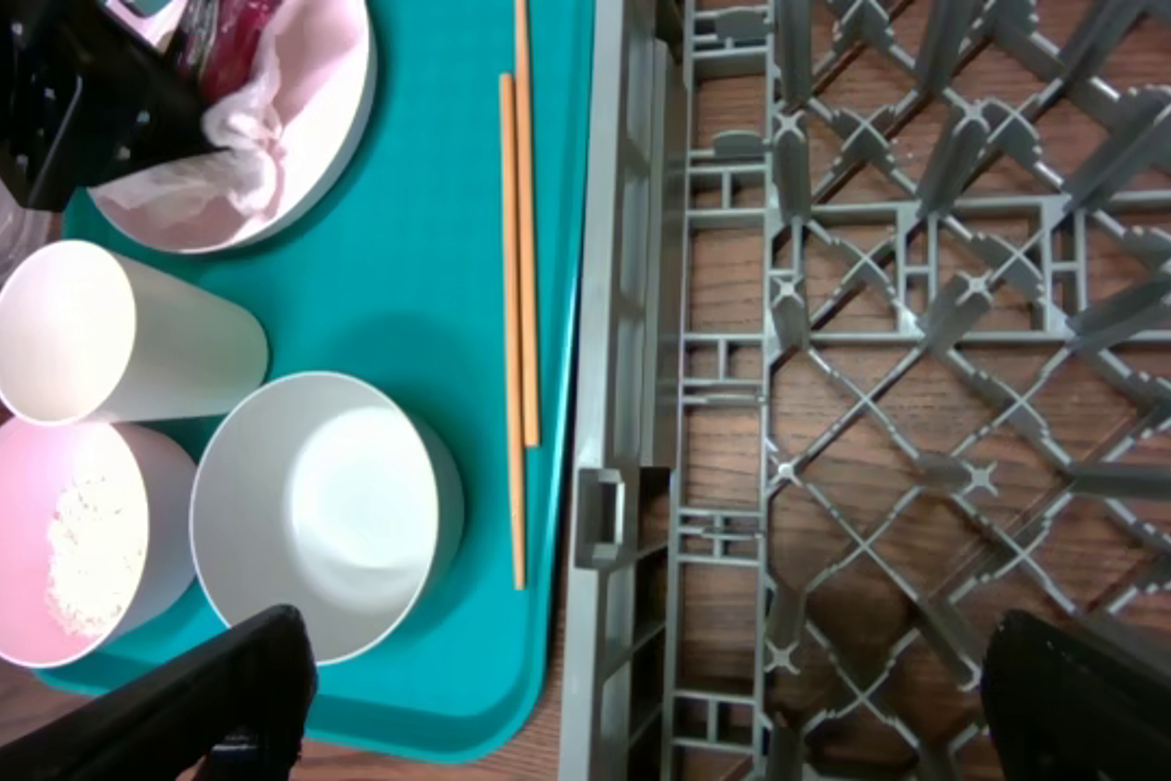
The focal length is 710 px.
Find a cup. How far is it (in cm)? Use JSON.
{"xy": [118, 346], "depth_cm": 27.6}
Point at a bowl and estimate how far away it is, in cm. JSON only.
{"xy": [330, 487], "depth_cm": 33.4}
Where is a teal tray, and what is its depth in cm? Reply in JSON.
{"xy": [369, 289], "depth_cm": 34.8}
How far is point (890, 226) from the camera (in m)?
0.28
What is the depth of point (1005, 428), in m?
0.27
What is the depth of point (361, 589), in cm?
32.4
